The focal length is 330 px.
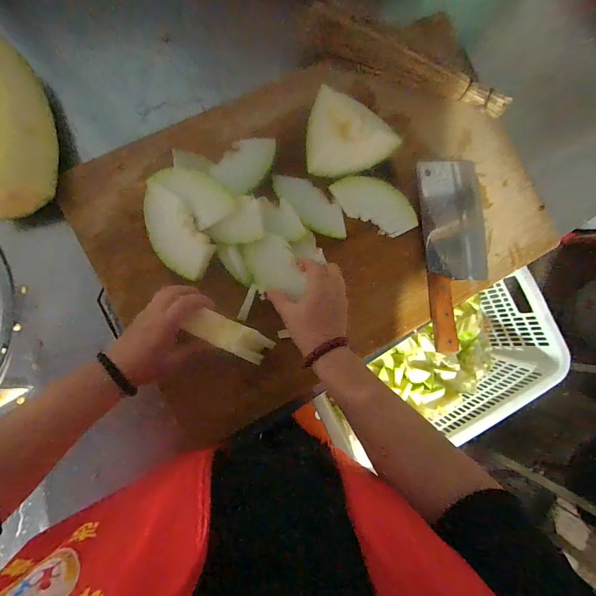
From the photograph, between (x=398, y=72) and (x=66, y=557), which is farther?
(x=398, y=72)

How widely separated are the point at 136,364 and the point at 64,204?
0.821 ft

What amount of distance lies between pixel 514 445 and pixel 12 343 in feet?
4.499

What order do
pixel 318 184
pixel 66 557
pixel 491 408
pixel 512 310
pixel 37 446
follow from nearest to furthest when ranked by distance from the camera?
pixel 66 557
pixel 37 446
pixel 318 184
pixel 491 408
pixel 512 310

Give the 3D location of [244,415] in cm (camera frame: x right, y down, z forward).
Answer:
(-7.5, 16.5, 45.9)

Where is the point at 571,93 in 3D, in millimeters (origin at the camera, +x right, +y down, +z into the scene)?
(615, -461, 737)

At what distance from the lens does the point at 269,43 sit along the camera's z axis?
1.658ft

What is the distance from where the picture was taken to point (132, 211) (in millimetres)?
457

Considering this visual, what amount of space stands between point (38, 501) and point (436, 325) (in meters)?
0.606

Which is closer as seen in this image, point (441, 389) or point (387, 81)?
point (387, 81)

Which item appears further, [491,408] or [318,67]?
[491,408]

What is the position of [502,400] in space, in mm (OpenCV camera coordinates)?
(455, 228, 730)

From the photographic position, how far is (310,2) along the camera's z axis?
501 millimetres

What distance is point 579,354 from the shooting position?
126.2 centimetres

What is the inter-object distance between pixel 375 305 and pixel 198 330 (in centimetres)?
26.0

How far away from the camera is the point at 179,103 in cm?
50.0

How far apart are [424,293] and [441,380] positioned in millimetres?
352

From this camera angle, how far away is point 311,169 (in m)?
0.460

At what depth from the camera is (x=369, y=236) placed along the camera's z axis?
503mm

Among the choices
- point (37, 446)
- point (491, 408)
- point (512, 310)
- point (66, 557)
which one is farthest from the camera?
point (512, 310)

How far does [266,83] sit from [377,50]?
7.13 inches

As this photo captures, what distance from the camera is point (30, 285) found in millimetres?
459

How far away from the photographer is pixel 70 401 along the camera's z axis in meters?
0.342
